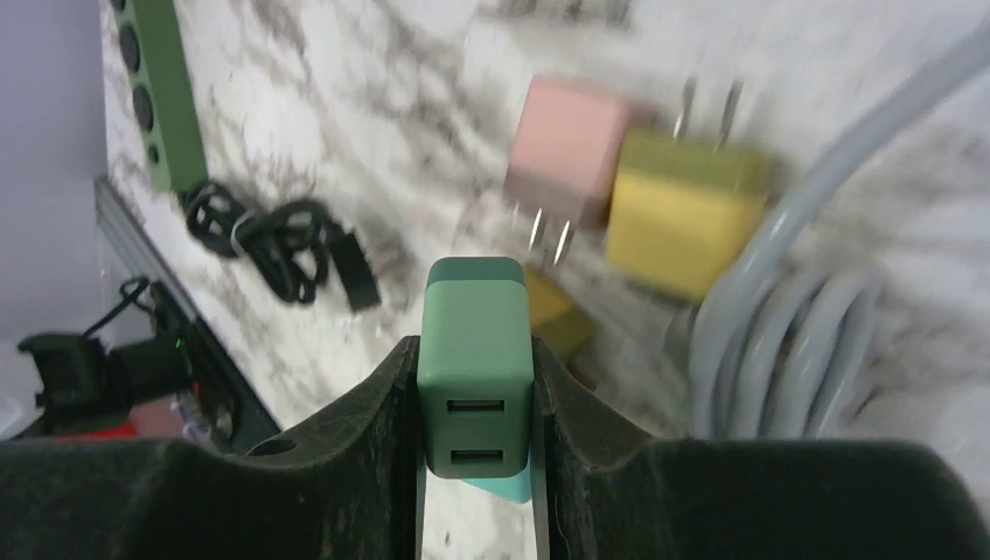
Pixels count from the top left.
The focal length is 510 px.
- If someone said the green charger plug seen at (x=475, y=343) is to the right of the yellow charger seen at (x=692, y=186) in this photo, would they be wrong?
- yes
- Is the sign of range_to(the green charger plug) minus range_to(the green power strip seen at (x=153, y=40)) positive or negative?
- negative
- By the rule that equal-sized things look smaller with distance, which of two equal-sized objects at these positions would seem smallest, the green power strip or the green charger plug?
- the green power strip
- Would denying that the green charger plug is to the right of the green power strip be a mistake?
- yes
- So that the arms' paths don't cross, which object should the left-hand arm in the image handle, the pink charger seen at (x=579, y=117) or the green power strip?
- the green power strip
